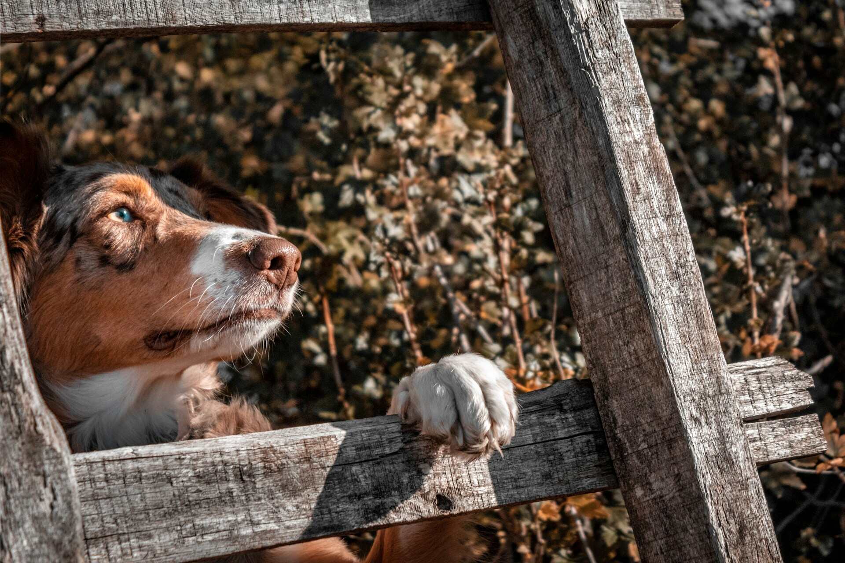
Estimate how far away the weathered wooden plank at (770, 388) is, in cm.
172.4
